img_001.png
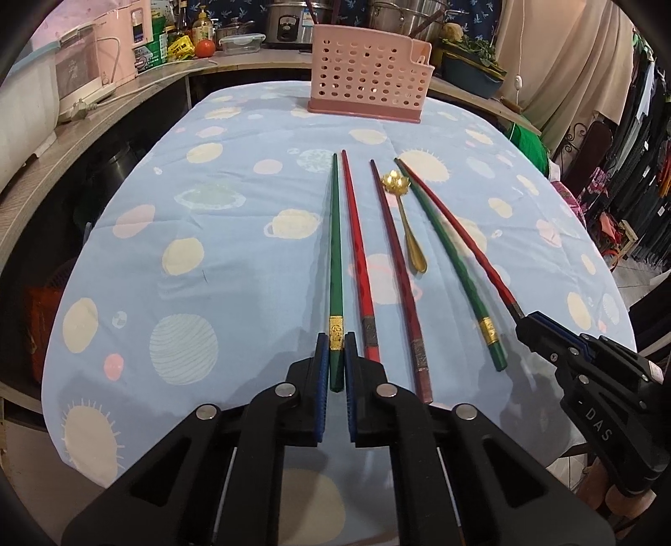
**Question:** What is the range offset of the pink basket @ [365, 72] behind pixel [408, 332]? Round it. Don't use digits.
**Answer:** fourteen centimetres

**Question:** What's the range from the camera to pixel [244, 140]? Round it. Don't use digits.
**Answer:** twenty-seven centimetres

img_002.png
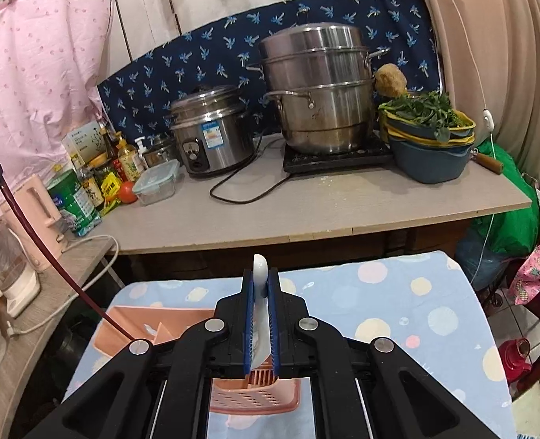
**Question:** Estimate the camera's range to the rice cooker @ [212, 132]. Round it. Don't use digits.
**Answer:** sixty-five centimetres

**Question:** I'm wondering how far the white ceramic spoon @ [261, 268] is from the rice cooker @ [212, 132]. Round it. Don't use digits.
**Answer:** sixty-two centimetres

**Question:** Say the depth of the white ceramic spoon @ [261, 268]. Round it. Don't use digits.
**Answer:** twelve centimetres

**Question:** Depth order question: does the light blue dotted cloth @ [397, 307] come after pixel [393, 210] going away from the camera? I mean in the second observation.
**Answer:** no

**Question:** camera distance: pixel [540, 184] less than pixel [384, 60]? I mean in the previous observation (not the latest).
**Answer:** no

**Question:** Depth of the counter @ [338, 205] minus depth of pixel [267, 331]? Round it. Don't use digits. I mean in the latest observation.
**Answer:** thirty-seven centimetres

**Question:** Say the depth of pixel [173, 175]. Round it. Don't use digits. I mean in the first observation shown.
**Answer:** twenty-two centimetres

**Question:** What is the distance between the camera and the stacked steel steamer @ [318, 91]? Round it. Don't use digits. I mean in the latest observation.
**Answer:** forty-seven centimetres

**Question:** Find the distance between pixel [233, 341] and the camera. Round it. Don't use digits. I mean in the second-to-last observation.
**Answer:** fourteen centimetres

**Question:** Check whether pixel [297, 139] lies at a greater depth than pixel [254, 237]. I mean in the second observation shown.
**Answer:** yes

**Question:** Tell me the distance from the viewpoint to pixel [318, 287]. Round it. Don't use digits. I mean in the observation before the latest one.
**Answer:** seventeen centimetres

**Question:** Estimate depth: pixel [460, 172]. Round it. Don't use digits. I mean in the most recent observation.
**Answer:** forty-five centimetres

